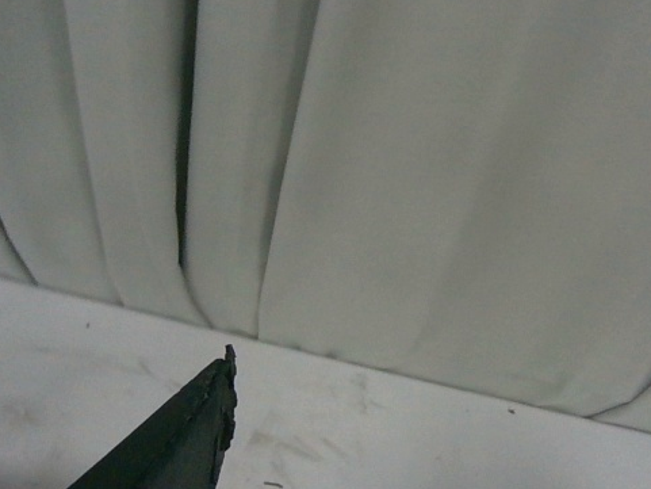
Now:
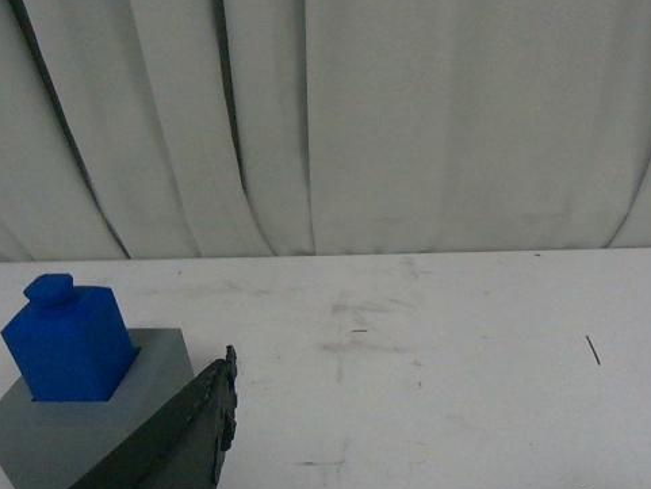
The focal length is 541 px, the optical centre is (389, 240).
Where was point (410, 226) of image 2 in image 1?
[374, 346]
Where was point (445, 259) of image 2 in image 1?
[405, 389]
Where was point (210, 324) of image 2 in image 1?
[96, 423]
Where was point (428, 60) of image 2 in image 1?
[446, 193]
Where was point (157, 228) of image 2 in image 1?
[72, 267]
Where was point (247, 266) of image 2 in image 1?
[170, 336]
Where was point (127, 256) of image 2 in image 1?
[33, 282]
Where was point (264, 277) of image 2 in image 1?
[186, 360]
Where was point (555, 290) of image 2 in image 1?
[519, 475]
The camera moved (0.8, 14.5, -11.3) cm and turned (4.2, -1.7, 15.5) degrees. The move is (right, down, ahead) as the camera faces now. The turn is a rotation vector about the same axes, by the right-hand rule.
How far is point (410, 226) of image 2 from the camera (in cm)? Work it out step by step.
Same point in image 1: (374, 346)
Lens distortion: small
With the camera's turn undone = (374, 346) rotated by (-4.2, 1.7, -15.5) degrees = (425, 385)
Parallax in y = 385 - 226 = 159 px
Pixels from centre = 385 - 240 = 145 px
Depth = (focal length * move down - pixels from centre * move ahead) / parallax = (541 * 14.5 - 145 * (-11.3)) / 159 = (7844.5 - (-1638.5)) / 159 = 9483 / 159 = 59.6 cm
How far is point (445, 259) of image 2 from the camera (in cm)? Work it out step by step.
Same point in image 1: (405, 389)
Lens distortion: small
With the camera's turn undone = (405, 389) rotated by (-4.2, 1.7, -15.5) degrees = (467, 420)
Parallax in y = 420 - 259 = 161 px
Pixels from centre = 420 - 240 = 180 px
Depth = (focal length * move down - pixels from centre * move ahead) / parallax = (541 * 14.5 - 180 * (-11.3)) / 161 = (7844.5 - (-2034)) / 161 = 9878.5 / 161 = 61.4 cm
